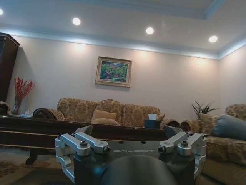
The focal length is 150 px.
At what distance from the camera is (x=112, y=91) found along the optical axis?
3.368m

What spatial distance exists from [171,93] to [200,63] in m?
1.122

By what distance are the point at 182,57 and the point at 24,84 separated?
3.674m

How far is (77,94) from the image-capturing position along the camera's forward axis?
328.5cm

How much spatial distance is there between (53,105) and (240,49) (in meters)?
4.154

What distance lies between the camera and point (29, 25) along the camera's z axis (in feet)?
11.048

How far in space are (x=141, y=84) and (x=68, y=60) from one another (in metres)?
1.757

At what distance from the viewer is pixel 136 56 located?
11.766ft

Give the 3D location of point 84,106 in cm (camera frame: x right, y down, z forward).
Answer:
(-71.4, 25.4, 295.7)

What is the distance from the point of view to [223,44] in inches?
137.33

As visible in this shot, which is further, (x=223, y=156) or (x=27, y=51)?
(x=27, y=51)

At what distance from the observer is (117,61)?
11.494 ft

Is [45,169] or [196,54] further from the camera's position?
[196,54]

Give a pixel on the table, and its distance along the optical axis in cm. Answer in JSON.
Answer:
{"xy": [46, 129], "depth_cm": 107.4}

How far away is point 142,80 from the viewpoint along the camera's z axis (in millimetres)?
3476

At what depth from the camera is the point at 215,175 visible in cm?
153.6

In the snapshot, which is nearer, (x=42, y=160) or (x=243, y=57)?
(x=42, y=160)

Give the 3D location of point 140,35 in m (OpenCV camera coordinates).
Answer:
(0.442, -1.330, 3.426)
